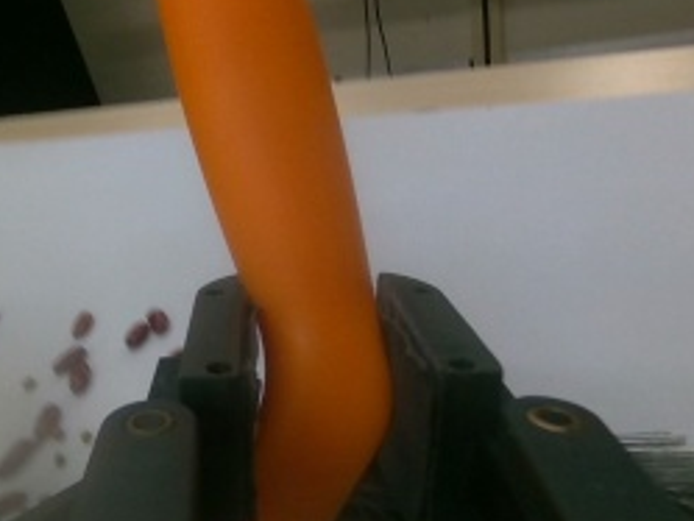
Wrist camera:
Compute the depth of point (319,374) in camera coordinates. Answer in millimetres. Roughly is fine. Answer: 84 millimetres
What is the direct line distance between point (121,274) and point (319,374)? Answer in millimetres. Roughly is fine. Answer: 249 millimetres
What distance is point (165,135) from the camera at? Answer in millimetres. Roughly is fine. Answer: 435 millimetres
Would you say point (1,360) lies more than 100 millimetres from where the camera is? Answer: yes
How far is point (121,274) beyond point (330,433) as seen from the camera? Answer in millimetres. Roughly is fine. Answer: 222 millimetres
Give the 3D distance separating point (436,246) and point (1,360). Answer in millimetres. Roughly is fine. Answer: 209 millimetres
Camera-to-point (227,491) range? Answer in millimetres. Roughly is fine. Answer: 72 millimetres
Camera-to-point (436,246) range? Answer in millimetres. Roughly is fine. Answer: 276 millimetres
